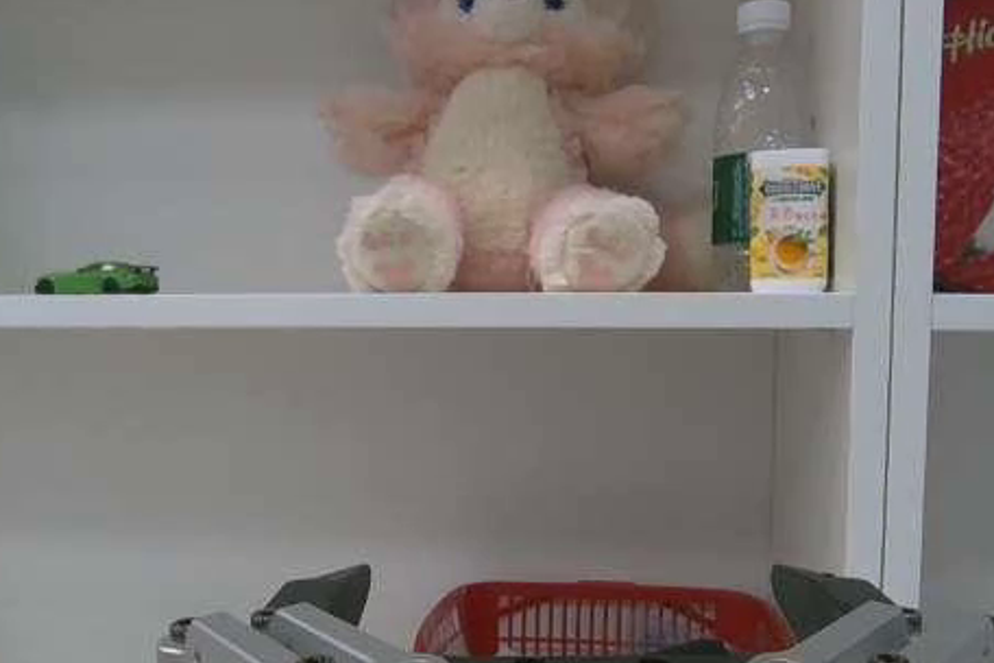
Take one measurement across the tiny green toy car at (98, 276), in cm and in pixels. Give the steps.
Real size ≈ 7.6 cm
Edges: (44, 276), (158, 276)
Size in pixels = 158 - 44 = 114 px
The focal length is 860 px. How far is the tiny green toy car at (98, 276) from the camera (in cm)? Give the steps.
Depth = focal length * real size / size in pixels = 860 * 7.6 / 114 = 57.3 cm
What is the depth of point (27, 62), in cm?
72.2
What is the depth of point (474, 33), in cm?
56.9
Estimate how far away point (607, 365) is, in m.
0.689
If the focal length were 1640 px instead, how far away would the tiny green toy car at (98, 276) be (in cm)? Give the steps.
Depth = focal length * real size / size in pixels = 1640 * 7.6 / 114 = 109.3 cm
